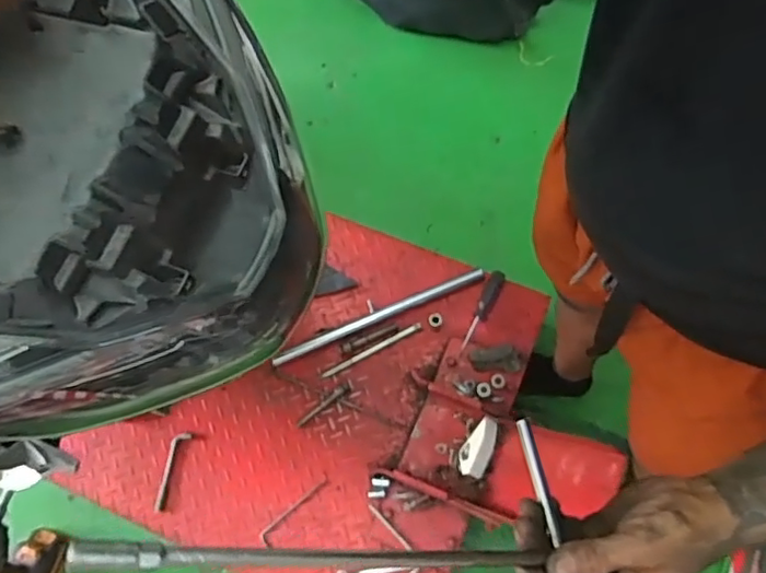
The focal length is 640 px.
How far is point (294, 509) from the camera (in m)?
1.155
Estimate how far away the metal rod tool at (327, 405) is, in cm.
122.4
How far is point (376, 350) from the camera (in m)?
1.242
